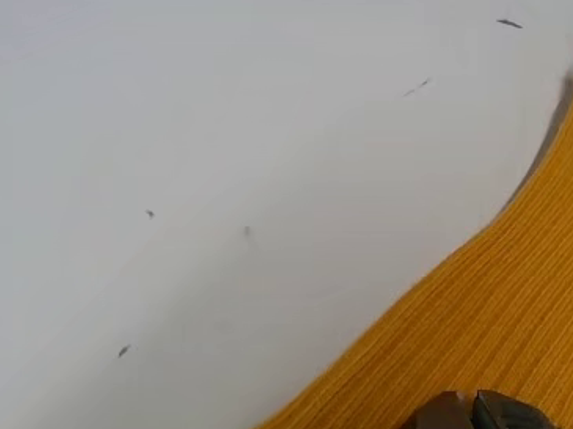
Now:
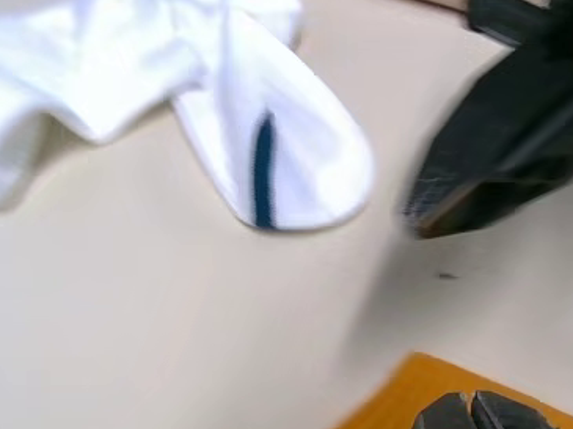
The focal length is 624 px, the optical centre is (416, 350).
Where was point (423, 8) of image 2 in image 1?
out of view
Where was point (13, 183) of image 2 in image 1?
out of view
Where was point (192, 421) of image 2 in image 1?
[189, 83]
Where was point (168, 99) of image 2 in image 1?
out of view
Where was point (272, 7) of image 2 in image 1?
out of view
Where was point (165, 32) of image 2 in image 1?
out of view
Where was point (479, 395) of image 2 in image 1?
on the gripper
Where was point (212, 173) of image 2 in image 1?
out of view
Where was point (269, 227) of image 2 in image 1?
out of view
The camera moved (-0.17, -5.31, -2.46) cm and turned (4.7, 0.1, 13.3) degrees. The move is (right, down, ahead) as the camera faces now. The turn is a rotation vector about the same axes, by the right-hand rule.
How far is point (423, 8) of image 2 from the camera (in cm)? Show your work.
Match in image 1: out of view, so can't triangulate
Depth ≈ 33.8 cm
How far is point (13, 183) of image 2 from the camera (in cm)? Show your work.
Match in image 1: out of view, so can't triangulate
Depth ≈ 21.6 cm
